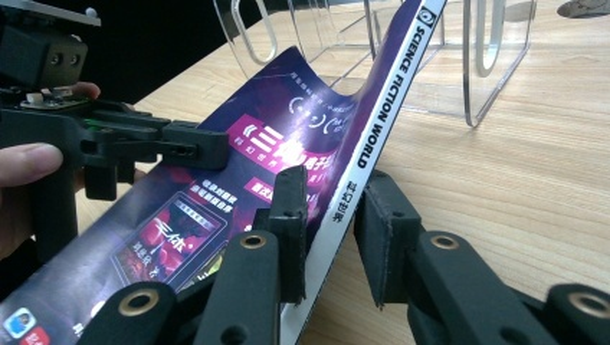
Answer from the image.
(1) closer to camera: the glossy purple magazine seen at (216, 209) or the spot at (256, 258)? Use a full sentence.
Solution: Between the spot at (256, 258) and the glossy purple magazine seen at (216, 209), the nearer to the camera turns out to be the spot at (256, 258).
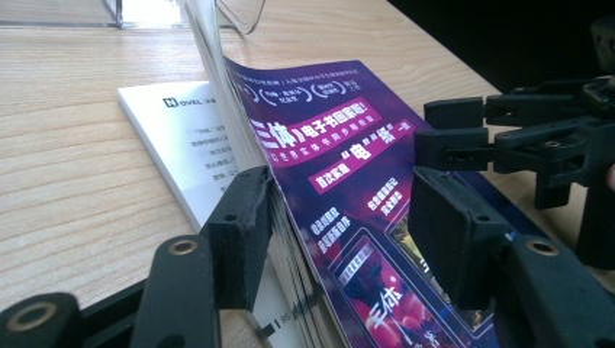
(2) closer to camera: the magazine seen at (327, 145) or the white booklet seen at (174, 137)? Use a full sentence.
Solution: Between the white booklet seen at (174, 137) and the magazine seen at (327, 145), the nearer to the camera turns out to be the white booklet.
